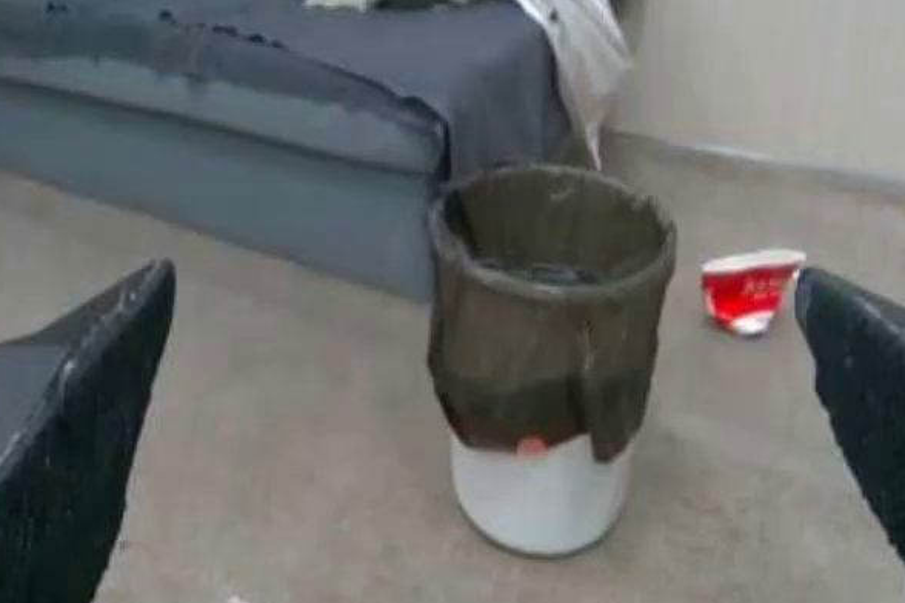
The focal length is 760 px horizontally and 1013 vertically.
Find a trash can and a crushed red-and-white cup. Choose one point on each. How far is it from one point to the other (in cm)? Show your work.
Trash can: pixel (556, 256), depth ~ 89.6 cm
Crushed red-and-white cup: pixel (747, 286), depth ~ 109.8 cm
Difference across the image ~ 32.1 cm
Depth difference = 109.8 - 89.6 = 20.2 cm
Distance = sqrt(difference across the image**2 + depth difference**2) = sqrt(32.1**2 + 20.2**2) = 37.9 cm
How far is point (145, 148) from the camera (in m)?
1.44
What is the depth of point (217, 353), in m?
1.11
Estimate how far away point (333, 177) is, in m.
1.21
